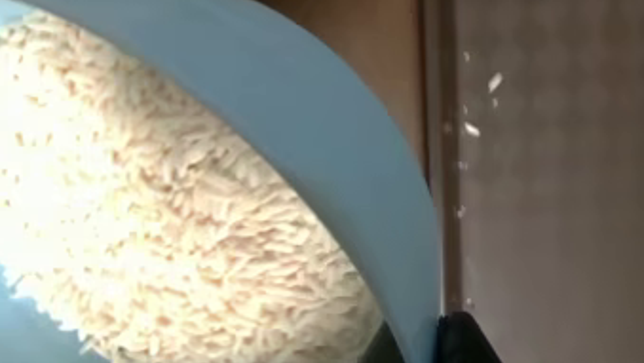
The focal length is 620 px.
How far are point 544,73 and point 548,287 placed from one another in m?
0.094

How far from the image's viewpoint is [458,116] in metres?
0.233

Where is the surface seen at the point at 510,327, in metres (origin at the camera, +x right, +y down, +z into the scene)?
(0.082, 0.064, 0.266)

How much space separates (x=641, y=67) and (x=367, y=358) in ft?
0.677

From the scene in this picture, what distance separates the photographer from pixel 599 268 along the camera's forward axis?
0.259 metres

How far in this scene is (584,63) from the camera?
22.8 centimetres

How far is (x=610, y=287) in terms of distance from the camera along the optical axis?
0.861 ft

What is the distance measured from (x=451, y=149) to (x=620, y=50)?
3.10 inches

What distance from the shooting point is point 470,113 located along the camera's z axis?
9.16 inches

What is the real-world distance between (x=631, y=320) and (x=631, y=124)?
9.3cm

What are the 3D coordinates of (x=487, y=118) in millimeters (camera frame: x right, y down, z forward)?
(65, -24, 234)

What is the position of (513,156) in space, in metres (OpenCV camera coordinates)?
(0.077, -0.010, 0.240)

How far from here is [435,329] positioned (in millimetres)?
86

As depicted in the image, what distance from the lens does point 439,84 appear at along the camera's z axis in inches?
9.00

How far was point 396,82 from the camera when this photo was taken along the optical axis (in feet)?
0.753

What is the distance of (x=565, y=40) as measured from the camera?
22.5 cm

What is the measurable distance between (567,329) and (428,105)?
0.403 ft
